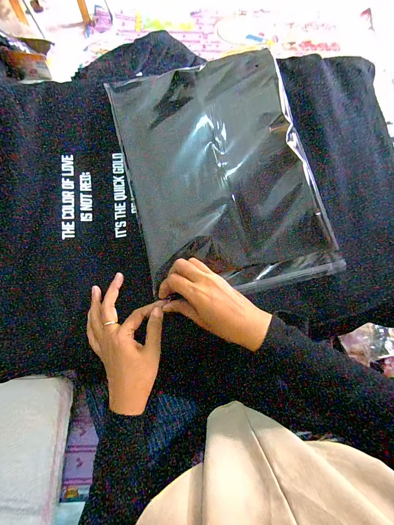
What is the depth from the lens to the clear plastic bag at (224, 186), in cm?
37.8
